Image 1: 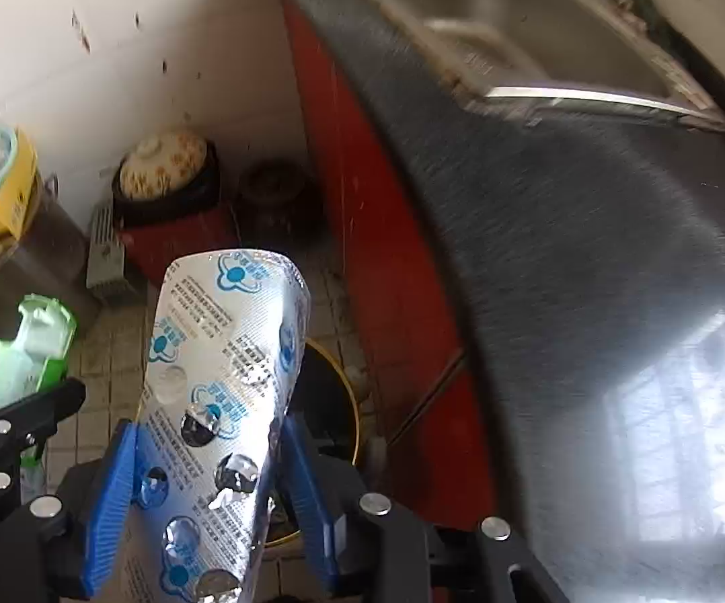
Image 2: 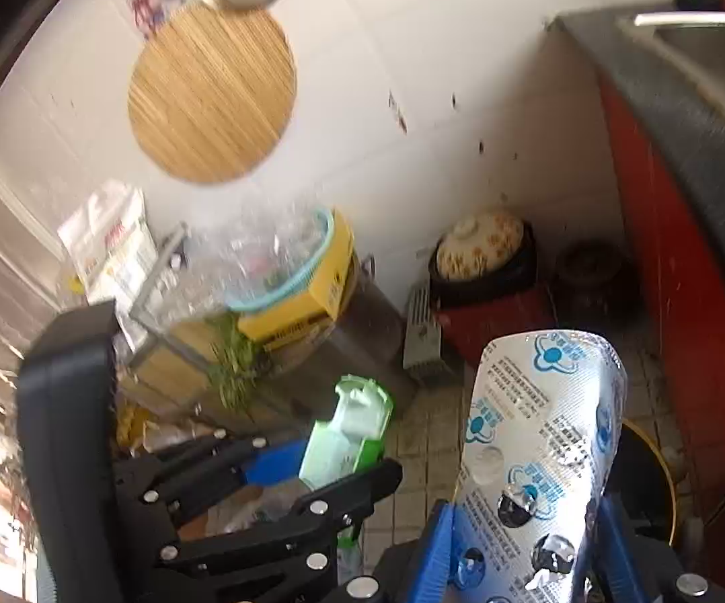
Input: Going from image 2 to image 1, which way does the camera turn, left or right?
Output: Right.
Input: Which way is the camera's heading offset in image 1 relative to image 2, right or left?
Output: Right.
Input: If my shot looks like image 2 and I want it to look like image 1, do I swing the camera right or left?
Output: Right.
